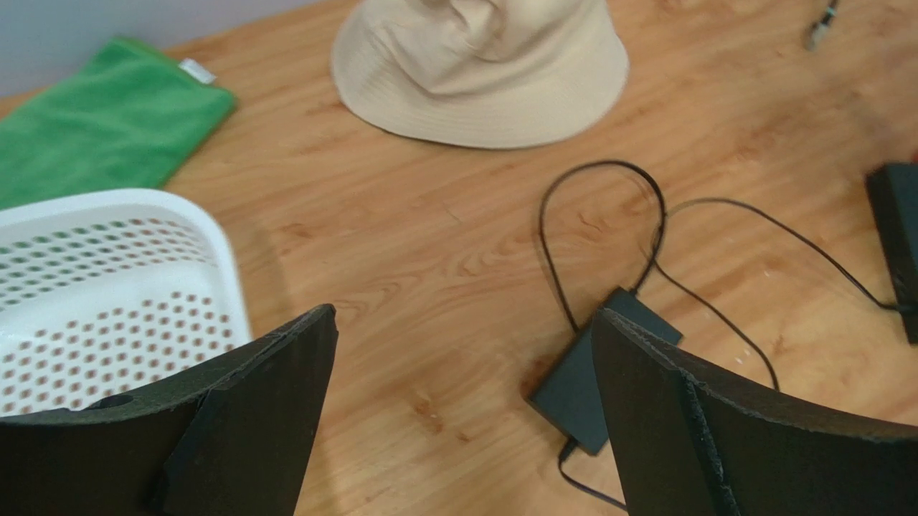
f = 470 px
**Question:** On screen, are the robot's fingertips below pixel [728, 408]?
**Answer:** no

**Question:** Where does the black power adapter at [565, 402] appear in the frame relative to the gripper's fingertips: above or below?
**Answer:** below

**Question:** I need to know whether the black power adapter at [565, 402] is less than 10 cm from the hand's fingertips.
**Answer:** no

